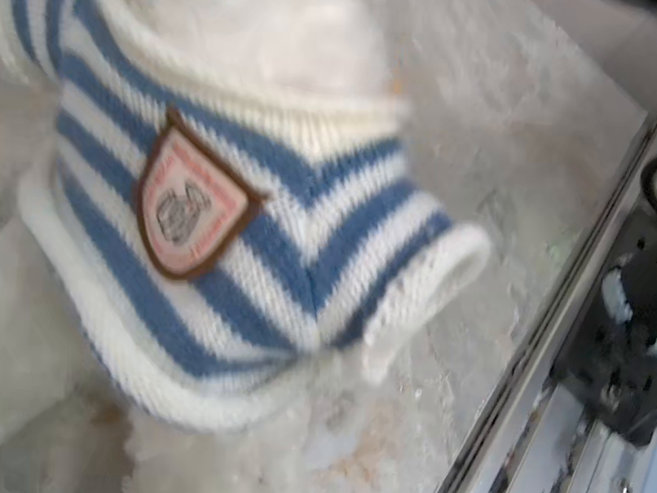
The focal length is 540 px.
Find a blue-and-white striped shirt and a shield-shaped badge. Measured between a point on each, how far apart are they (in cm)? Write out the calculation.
Blue-and-white striped shirt: at (221, 253), depth ≈ 13.3 cm
Shield-shaped badge: at (192, 206), depth ≈ 13.4 cm
Offset across the image ≈ 1.3 cm
Depth offset = 13.4 - 13.3 = 0.1 cm
Total distance = sqrt(offset across the image^2 + depth offset^2) = sqrt(1.3^2 + 0.1^2) = 1.3 cm
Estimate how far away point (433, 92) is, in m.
0.435
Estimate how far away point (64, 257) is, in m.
0.151
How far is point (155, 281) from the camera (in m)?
0.141
